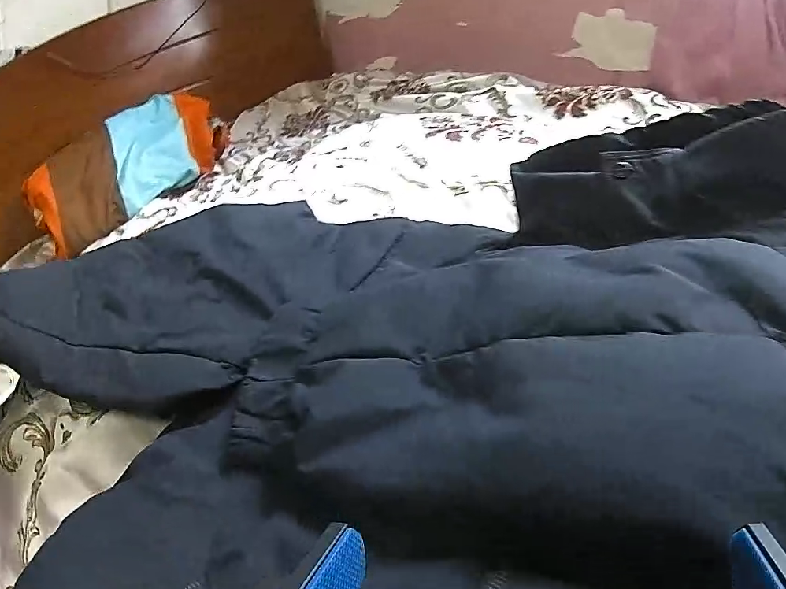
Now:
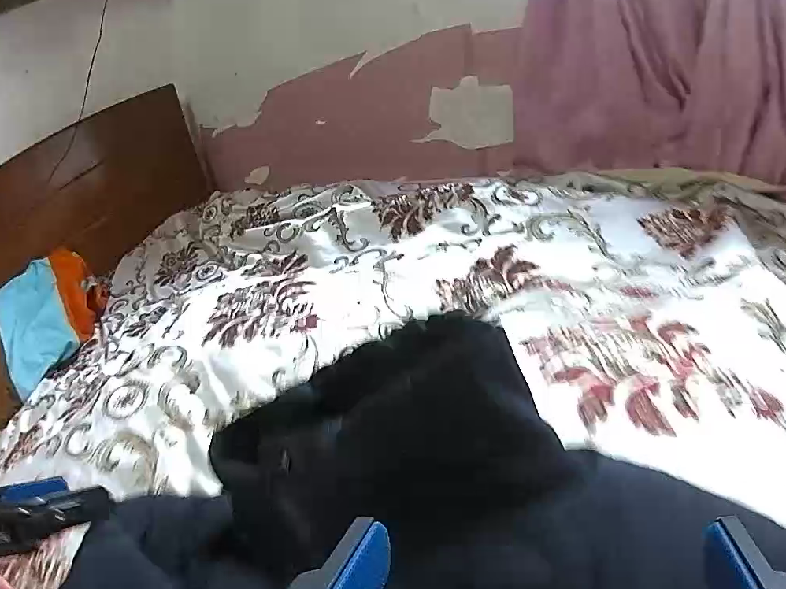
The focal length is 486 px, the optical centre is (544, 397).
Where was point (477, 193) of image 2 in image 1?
[637, 96]
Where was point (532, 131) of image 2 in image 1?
[667, 65]
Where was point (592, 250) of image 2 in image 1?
hidden
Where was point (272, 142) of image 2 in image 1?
[405, 35]
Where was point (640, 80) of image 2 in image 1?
[768, 42]
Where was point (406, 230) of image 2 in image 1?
[570, 113]
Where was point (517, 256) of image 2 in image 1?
hidden
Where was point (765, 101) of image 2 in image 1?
out of view
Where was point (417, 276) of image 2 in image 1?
hidden
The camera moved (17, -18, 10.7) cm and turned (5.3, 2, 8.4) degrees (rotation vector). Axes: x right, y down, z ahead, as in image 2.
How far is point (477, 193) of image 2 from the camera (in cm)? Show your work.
In image 1: (637, 96)
Lens distortion: too large to triangulate
Depth ≈ 71.6 cm
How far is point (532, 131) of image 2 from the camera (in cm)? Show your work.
In image 1: (667, 65)
Lens distortion: too large to triangulate
Depth ≈ 88.6 cm
